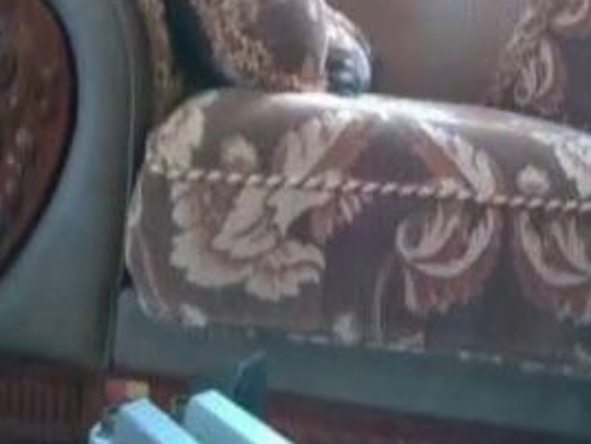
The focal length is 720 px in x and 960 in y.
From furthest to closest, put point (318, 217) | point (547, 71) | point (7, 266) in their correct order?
point (547, 71) > point (7, 266) > point (318, 217)

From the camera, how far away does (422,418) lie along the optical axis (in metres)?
1.04

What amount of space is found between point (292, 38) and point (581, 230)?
1.508 feet

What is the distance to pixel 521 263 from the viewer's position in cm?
90.7

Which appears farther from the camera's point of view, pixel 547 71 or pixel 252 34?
pixel 547 71

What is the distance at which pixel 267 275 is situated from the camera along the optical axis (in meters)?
0.91

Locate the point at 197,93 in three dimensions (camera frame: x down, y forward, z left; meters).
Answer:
(-0.140, 1.054, 0.137)

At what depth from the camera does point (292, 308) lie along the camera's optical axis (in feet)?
3.02

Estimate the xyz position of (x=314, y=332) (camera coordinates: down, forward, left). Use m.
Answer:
(0.104, 0.931, -0.027)

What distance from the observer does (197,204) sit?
907 mm

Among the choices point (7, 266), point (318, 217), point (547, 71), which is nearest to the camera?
point (318, 217)

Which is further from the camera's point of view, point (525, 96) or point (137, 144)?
point (525, 96)

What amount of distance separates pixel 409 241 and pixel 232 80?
30.6 centimetres

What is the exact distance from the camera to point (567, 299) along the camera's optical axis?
0.91 metres

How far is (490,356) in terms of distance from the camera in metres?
0.92

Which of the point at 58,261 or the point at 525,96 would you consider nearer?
the point at 58,261

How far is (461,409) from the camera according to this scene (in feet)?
3.41

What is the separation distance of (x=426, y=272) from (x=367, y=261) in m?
0.08

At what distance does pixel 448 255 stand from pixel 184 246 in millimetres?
330

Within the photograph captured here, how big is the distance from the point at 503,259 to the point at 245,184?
0.34m

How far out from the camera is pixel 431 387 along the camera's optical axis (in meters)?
1.03

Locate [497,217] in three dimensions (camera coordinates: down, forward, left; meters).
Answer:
(-0.004, 0.904, -0.261)

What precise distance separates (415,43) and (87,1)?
94.7 centimetres
